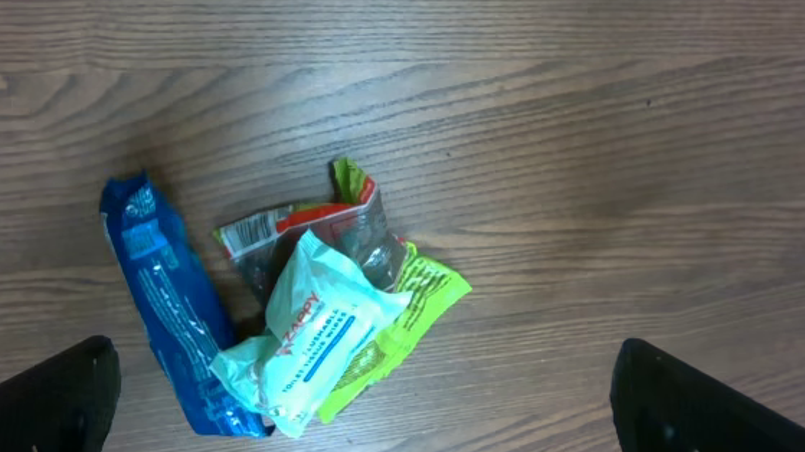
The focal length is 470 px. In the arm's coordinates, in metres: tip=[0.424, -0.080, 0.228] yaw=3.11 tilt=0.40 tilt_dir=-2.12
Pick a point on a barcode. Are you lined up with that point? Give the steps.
Barcode: pixel (249, 232)
Where the gripper would land: (290, 218)
Gap right in the image ~ -0.025 m
Gap up in the image ~ -0.011 m
Image right, in the arm's axes = (cos(yaw), sin(yaw)) = (cos(3.11), sin(3.11)) = (-1.000, 0.032)
Image up, in the arm's axes = (-sin(yaw), cos(yaw)) = (-0.032, -1.000)
Move = gap right * image right + gap up * image up = -0.025 * (-1.000, 0.032) + (-0.011) * (-0.032, -1.000) = (0.025, 0.010) m
Goal = tip + move = (0.424, -0.080) + (0.025, 0.010) = (0.449, -0.070) m
Distance to move = sqrt(0.025**2 + 0.010**2) = 0.027 m
Lined up (within 0.02 m)? 0.027 >= 0.02, so no
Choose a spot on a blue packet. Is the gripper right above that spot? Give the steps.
Blue packet: pixel (186, 320)
Where the gripper would land: (290, 218)
Gap right in the image ~ -0.063 m
Gap up in the image ~ -0.061 m
Image right, in the arm's axes = (cos(yaw), sin(yaw)) = (cos(3.11), sin(3.11)) = (-1.000, 0.032)
Image up, in the arm's axes = (-sin(yaw), cos(yaw)) = (-0.032, -1.000)
Move = gap right * image right + gap up * image up = -0.063 * (-1.000, 0.032) + (-0.061) * (-0.032, -1.000) = (0.065, 0.059) m
Goal = tip + move = (0.424, -0.080) + (0.065, 0.059) = (0.489, -0.021) m
Distance to move = sqrt(0.065**2 + 0.059**2) = 0.088 m
Lined up (within 0.02 m)? 0.088 >= 0.02, so no
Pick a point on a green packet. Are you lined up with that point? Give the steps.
Green packet: pixel (429, 278)
Where the gripper would land: (290, 218)
Gap right in the image ~ 0.103 m
Gap up in the image ~ -0.051 m
Image right, in the arm's axes = (cos(yaw), sin(yaw)) = (cos(3.11), sin(3.11)) = (-1.000, 0.032)
Image up, in the arm's axes = (-sin(yaw), cos(yaw)) = (-0.032, -1.000)
Move = gap right * image right + gap up * image up = 0.103 * (-1.000, 0.032) + (-0.051) * (-0.032, -1.000) = (-0.101, 0.054) m
Goal = tip + move = (0.424, -0.080) + (-0.101, 0.054) = (0.323, -0.026) m
Distance to move = sqrt((-0.101)**2 + 0.054**2) = 0.115 m
Lined up (within 0.02 m)? 0.115 >= 0.02, so no
